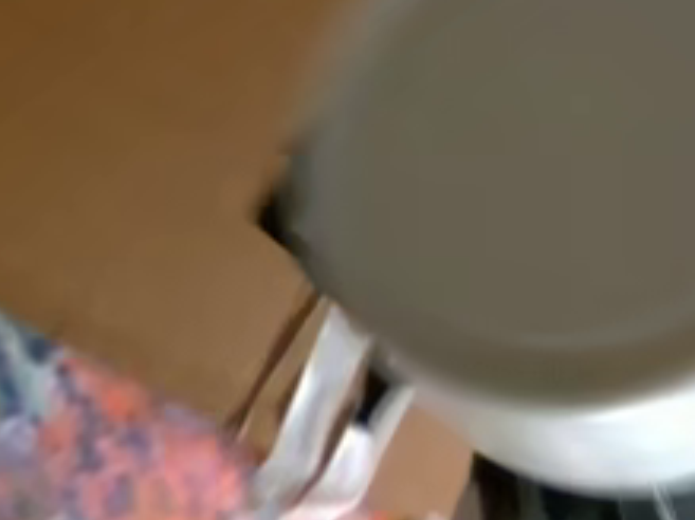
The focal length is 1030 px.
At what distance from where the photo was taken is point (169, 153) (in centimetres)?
92.9

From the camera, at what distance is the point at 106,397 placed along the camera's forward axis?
1034 millimetres

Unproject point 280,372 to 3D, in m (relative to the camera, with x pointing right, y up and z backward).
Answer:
(-0.068, -0.111, -1.013)

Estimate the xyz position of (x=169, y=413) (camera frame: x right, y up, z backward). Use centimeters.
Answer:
(-18.5, -15.9, -104.8)

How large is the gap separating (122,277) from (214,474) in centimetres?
25.1

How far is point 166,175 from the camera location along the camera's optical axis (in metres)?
0.934

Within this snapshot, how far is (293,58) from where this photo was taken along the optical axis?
92.2 cm

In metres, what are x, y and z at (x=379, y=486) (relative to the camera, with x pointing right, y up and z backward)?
(0.030, -0.241, -1.102)

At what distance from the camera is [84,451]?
3.431ft

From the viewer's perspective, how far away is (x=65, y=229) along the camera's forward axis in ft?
3.077

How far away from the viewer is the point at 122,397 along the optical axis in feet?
3.402

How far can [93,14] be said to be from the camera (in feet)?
2.910

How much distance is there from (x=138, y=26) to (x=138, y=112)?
0.243 ft

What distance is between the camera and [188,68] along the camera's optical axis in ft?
2.987
